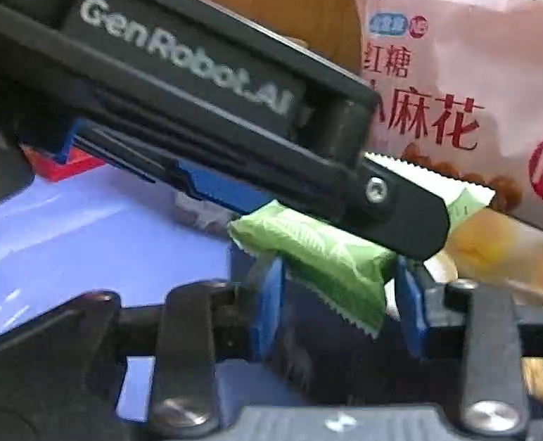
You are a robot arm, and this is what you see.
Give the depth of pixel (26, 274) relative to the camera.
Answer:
32.9 cm
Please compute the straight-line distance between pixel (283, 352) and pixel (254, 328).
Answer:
17.9 cm
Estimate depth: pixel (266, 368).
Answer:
28.5 cm
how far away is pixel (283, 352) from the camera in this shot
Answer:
26.8 cm
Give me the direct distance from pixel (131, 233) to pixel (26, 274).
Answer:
10.0 cm
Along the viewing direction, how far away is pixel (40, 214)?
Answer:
40.4 cm
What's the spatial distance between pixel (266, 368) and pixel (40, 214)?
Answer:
23.5 cm
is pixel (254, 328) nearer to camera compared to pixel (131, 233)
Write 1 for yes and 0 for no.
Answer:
1
